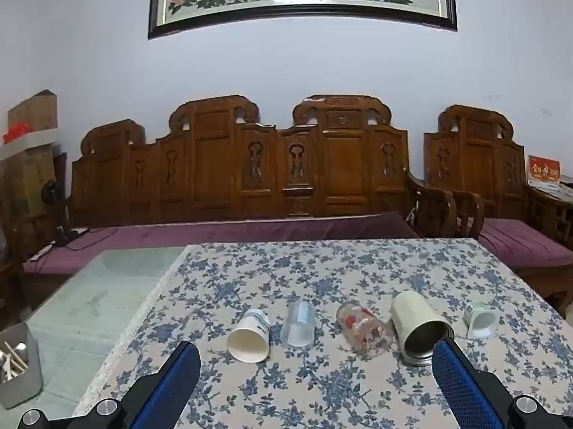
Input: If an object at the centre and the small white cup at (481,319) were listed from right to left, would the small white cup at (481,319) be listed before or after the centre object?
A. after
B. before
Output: B
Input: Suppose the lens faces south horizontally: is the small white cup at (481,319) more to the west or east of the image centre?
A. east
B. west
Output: B
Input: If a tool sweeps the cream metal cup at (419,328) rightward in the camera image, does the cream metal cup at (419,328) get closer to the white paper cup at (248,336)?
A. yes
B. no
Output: B
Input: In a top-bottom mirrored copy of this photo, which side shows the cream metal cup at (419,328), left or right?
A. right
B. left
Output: A
